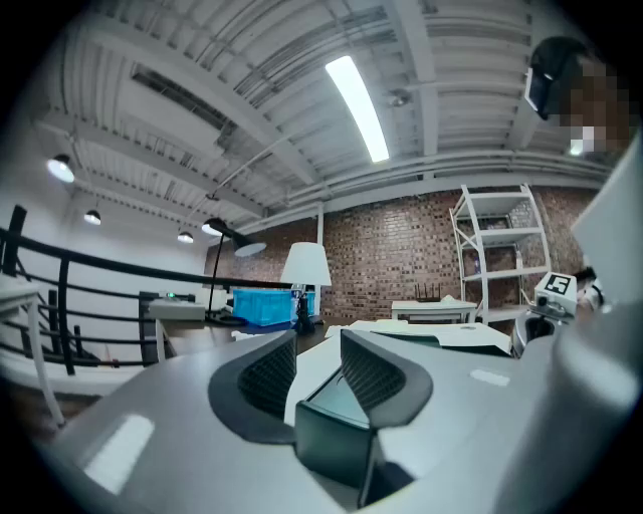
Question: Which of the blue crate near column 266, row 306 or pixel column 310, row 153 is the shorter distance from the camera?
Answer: blue crate near column 266, row 306

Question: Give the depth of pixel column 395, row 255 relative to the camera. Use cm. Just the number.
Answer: 207.1

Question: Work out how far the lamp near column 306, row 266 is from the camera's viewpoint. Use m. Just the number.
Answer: 0.587

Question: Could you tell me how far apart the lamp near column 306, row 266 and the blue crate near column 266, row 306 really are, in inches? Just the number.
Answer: 10.2

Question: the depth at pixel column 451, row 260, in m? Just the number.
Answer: 1.653

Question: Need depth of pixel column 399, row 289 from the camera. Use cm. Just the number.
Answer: 194.9

